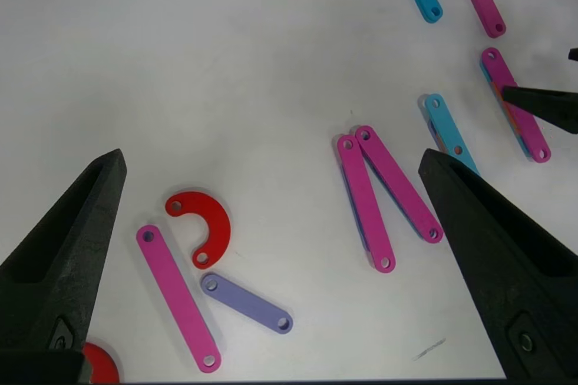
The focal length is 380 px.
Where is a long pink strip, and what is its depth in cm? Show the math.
Pixel: (350, 153)
Opposite edges: (343, 135), (386, 272)
Apparent size = sqrt((386 - 343)^2 + (272 - 135)^2) = 144 px
Real size: about 13.1 cm
Distance from the camera = focal length * real size / apparent size = 380 * 13.1 / 144 = 34.6 cm
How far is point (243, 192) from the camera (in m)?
0.341
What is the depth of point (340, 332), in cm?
33.8
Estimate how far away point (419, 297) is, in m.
0.353
